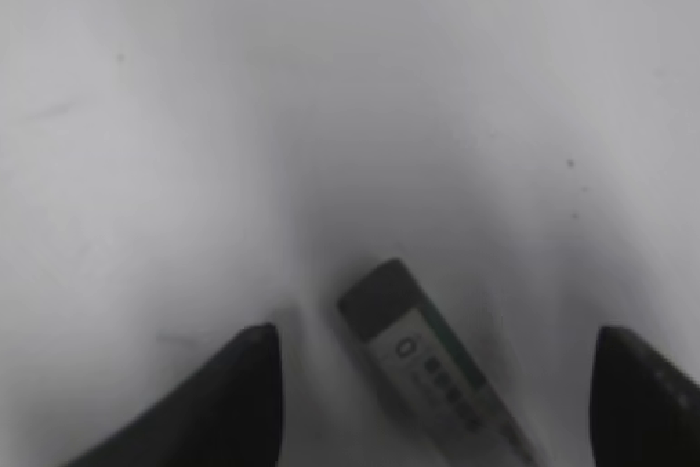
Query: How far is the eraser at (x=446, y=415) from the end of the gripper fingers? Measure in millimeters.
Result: ~24 mm
